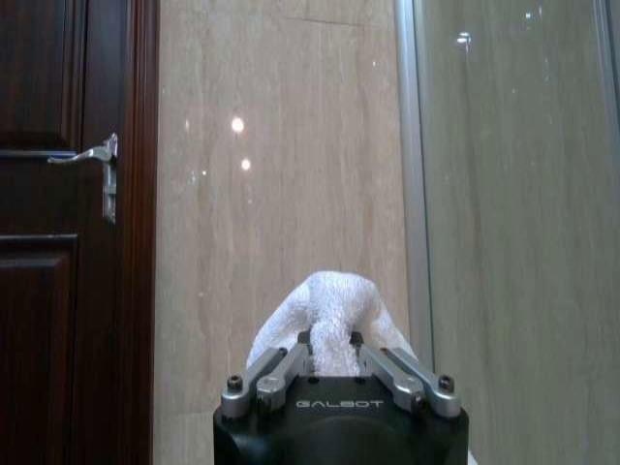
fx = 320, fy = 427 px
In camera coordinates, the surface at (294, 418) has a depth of 12.1 centimetres.
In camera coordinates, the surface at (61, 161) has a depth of 65.1 centimetres.
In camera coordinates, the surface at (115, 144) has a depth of 66.3 centimetres.
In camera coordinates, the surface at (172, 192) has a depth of 59.6 centimetres.
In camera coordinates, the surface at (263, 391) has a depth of 12.7 centimetres.
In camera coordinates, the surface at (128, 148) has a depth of 57.6 centimetres.
